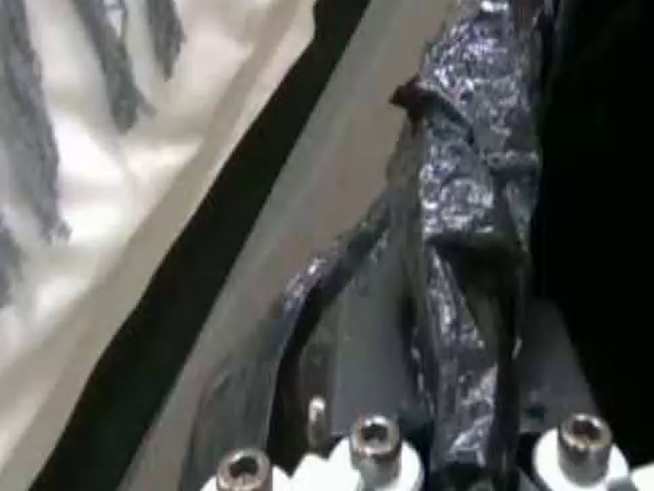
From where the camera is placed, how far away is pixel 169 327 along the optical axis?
469 mm

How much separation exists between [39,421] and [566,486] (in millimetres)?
291

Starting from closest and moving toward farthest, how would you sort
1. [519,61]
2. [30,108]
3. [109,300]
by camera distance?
[519,61] < [30,108] < [109,300]

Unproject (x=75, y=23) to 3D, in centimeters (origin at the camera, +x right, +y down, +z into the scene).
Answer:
(-12.2, -8.1, 33.5)

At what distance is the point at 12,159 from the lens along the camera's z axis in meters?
0.293

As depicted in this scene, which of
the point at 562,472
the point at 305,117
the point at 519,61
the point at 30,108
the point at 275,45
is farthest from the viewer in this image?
the point at 305,117

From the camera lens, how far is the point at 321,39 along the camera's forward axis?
65.1 cm

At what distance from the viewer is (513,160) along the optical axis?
0.110 meters

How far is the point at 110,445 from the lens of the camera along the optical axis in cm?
42.1

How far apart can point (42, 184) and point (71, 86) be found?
0.044 metres

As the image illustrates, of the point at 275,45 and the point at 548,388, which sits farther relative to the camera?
the point at 275,45

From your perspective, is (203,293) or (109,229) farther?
(203,293)

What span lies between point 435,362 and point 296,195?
50.6 centimetres

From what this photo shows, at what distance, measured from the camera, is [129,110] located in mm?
360

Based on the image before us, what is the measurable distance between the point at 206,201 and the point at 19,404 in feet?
0.708

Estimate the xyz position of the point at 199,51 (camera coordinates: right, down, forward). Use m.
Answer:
(-0.078, -0.089, 0.418)

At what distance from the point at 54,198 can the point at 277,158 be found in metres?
0.293

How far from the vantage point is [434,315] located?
98 mm

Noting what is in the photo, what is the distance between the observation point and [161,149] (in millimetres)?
387

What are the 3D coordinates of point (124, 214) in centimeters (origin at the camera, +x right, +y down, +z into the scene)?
(-10.6, -1.2, 35.5)

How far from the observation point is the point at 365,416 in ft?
0.315

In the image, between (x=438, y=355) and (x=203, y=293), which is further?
(x=203, y=293)
